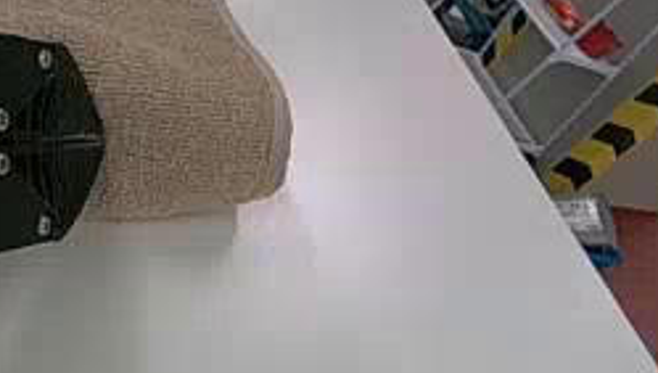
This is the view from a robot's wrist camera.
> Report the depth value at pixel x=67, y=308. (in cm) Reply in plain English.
Pixel x=67, y=308 has a depth from the camera of 18 centimeters.
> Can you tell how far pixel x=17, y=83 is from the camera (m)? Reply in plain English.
Measured from the camera, pixel x=17, y=83 is 0.15 meters away.
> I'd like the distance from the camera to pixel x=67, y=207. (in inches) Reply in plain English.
The distance between the lens and pixel x=67, y=207 is 7 inches.
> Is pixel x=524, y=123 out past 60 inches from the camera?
yes
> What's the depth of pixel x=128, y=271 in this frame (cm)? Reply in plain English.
The distance between the lens and pixel x=128, y=271 is 20 centimeters.
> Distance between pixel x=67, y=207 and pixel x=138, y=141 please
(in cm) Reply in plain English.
A string stretched from pixel x=67, y=207 to pixel x=138, y=141 would measure 4 centimeters.
